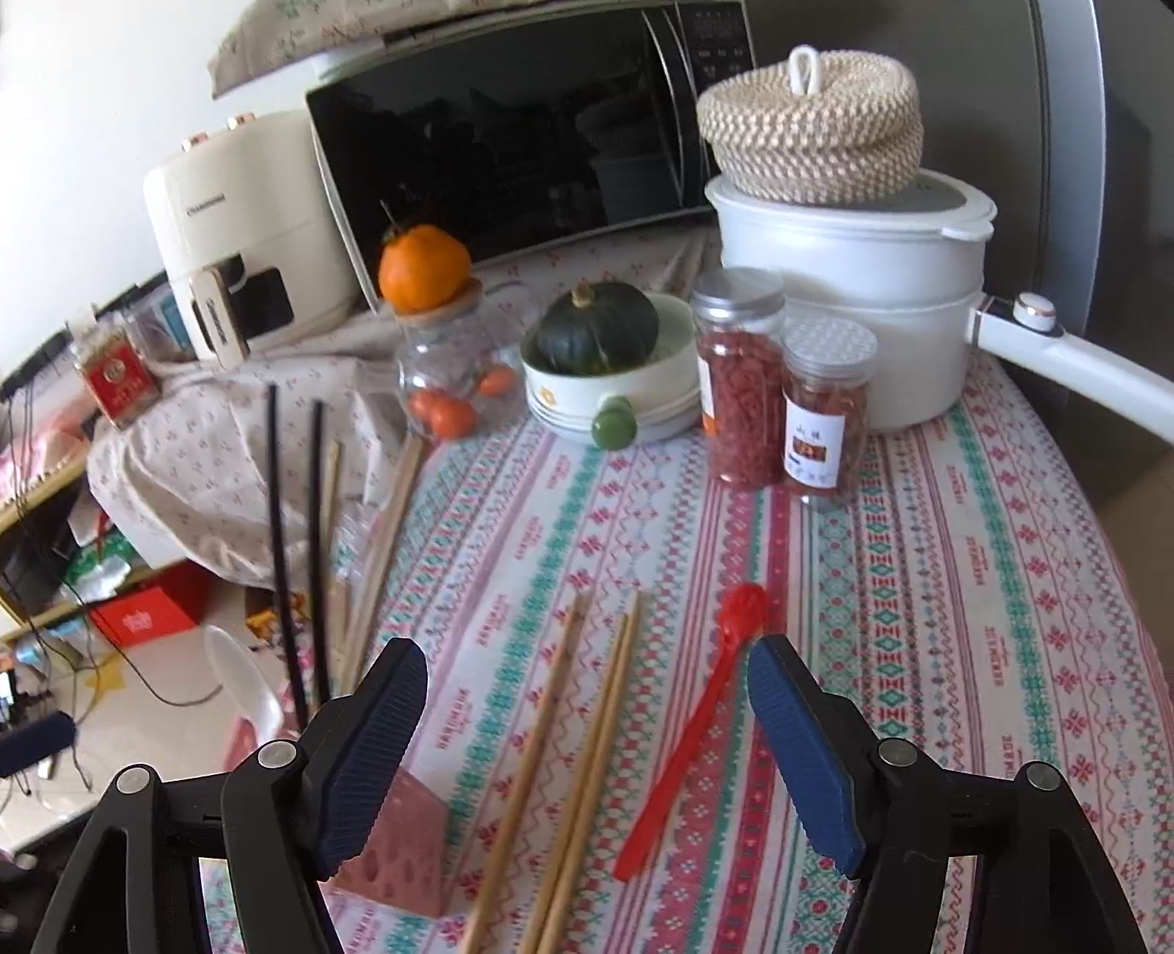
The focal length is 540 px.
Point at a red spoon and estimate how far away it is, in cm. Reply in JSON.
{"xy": [743, 607], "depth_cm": 30.1}
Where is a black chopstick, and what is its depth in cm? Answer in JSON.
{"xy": [287, 647], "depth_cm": 16.2}
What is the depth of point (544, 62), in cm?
39.0
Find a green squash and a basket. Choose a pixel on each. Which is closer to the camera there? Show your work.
Green squash: at (601, 329), depth: about 39.9 cm
Basket: at (813, 127), depth: about 24.1 cm
Compare the depths: 24.1 < 39.9
Closer to the camera: basket
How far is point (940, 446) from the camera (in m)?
0.364
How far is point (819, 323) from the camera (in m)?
0.302
